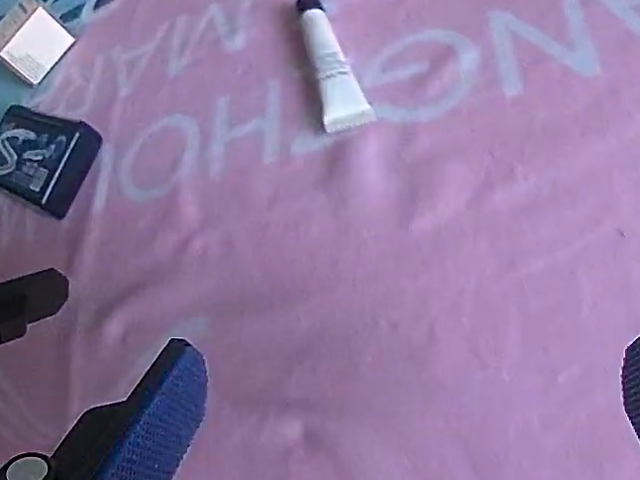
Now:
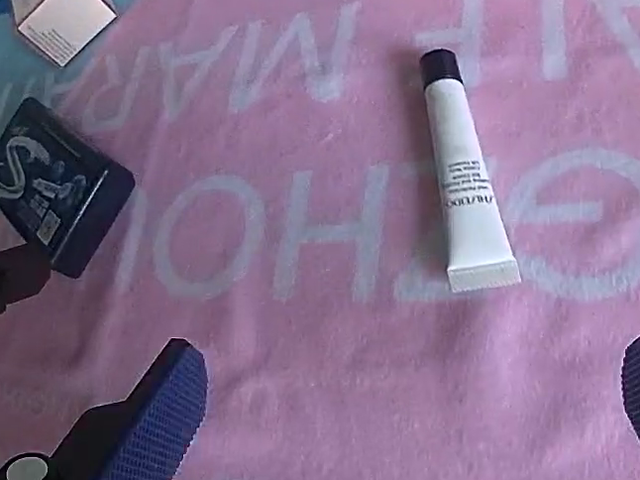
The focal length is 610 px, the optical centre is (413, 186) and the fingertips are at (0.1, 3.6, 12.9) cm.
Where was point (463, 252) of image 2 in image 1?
[332, 108]
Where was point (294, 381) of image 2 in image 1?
[228, 229]
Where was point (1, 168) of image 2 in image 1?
out of view
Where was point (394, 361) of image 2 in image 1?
[296, 194]
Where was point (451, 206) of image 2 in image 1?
[321, 82]
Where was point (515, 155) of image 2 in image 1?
[365, 47]
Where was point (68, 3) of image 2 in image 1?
[38, 31]
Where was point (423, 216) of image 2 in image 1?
[307, 98]
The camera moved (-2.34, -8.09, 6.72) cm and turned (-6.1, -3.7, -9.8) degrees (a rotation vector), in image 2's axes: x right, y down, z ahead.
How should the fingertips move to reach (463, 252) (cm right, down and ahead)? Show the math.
Match in image 1: (332, 108)
Lens distortion: small
Without the rotation = (332, 108) rotated by (6.1, 3.7, 9.8) degrees = (391, 32)
Parallax in y = 32 - 252 = -220 px
Pixels from centre = 32 - 186 = -154 px
Depth = (focal length * move down - pixels from centre * move ahead) / parallax = (610 * (-8.09) - (-154) * 6.72) / (-220) = (-4934.9 - (-1034.88)) / (-220) = -3900.02 / (-220) = 17.7 cm
Right of the camera = (x - centre x) * depth / focal length = (463 - 413) * 17.7 / 610 = 1.5 cm
Down from the camera = (y - centre y) * depth / focal length = (252 - 186) * 17.7 / 610 = 1.9 cm
From the fingertips = (right, down, depth) - fingertips = (1.5, 1.9, 17.7) - (0.1, 3.6, 12.9) = (1.4, -1.7, 4.8) cm
Would closing now pinch that exact spot? no
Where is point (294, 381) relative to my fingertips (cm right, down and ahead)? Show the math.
Match in image 1: (228, 229)
Lens distortion: small
Without the rotation = (228, 229) rotated by (6.1, 3.7, 9.8) degrees = (271, 136)
Parallax in y = 136 - 381 = -245 px
Pixels from centre = 136 - 186 = -50 px
Depth = (focal length * move down - pixels from centre * move ahead) / parallax = (610 * (-8.09) - (-50) * 6.72) / (-245) = (-4934.9 - (-336)) / (-245) = -4598.9 / (-245) = 18.8 cm
Right of the camera ≈ -3.8 cm
Down from the camera ≈ 6.3 cm
From the fingertips = (right, down, depth) - fingertips = (-3.8, 6.3, 18.8) - (0.1, 3.6, 12.9) = (-3.9, 2.7, 5.9) cm
Would closing now pinch that exact spot? no
